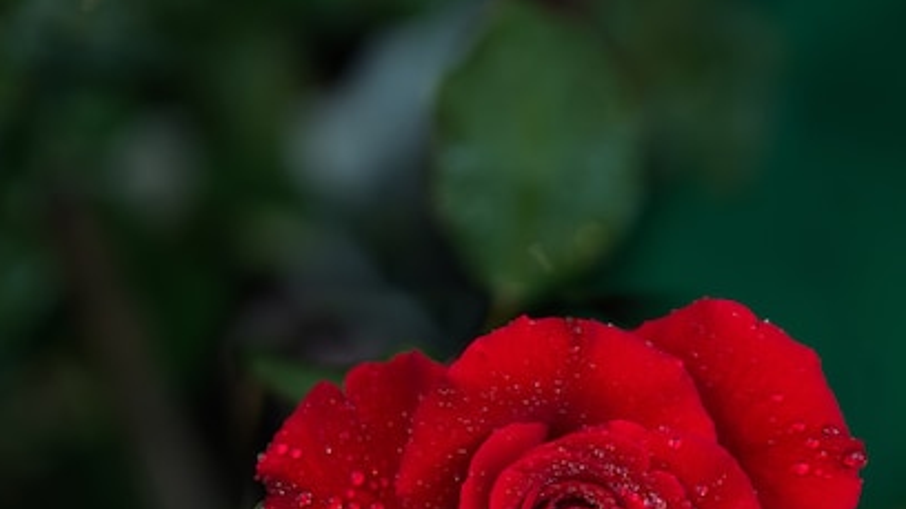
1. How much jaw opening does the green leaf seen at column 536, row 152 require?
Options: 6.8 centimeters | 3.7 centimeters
3.7 centimeters
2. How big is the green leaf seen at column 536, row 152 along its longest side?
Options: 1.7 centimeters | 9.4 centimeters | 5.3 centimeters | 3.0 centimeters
5.3 centimeters
